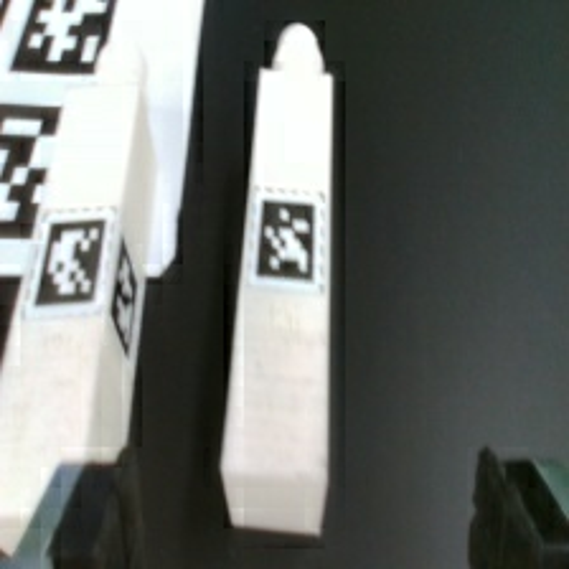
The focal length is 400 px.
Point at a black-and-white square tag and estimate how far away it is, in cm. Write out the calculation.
Pixel: (59, 36)
Opposite edges: (21, 36), (105, 36)
Size in pixels = 105 - 21 = 84 px
Actual size ~ 4.7 cm
Depth = focal length * actual size / size in pixels = 400 * 4.7 / 84 = 22.4 cm
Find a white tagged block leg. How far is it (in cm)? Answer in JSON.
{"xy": [275, 440], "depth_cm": 11.6}
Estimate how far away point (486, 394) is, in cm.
15.7
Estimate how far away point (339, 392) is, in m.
0.157
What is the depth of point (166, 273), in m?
0.175
